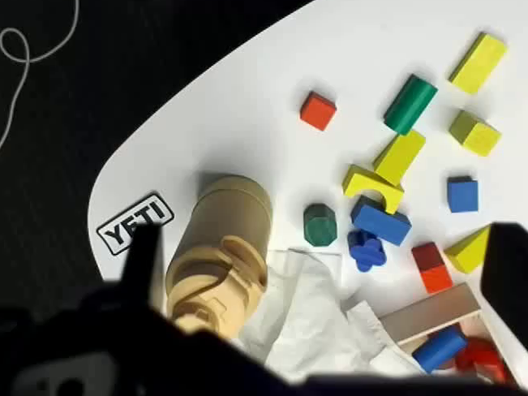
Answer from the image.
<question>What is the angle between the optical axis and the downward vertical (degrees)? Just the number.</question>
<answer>23</answer>
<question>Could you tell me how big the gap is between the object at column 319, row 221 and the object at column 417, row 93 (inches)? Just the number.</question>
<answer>4.5</answer>
